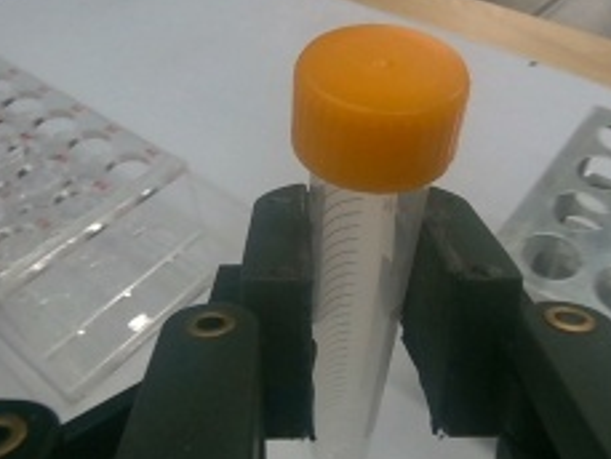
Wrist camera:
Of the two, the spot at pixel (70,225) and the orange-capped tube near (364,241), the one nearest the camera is the orange-capped tube near (364,241).
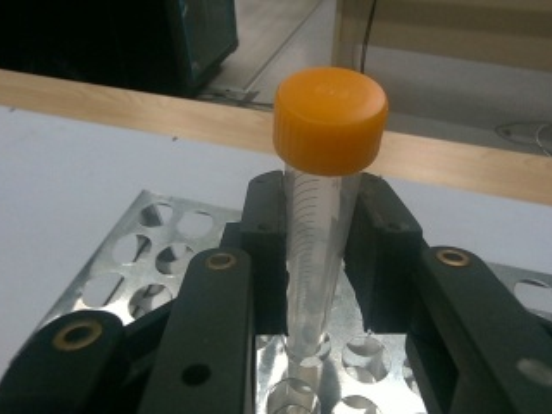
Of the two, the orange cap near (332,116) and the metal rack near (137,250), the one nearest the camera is the orange cap.
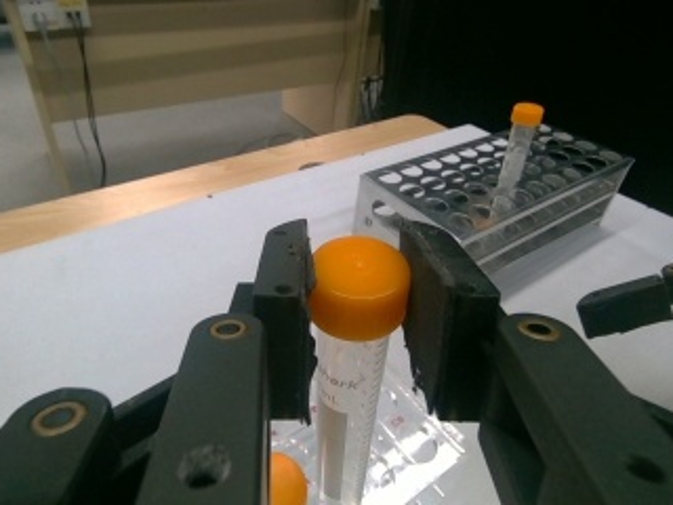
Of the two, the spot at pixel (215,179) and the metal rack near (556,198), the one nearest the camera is the metal rack near (556,198).
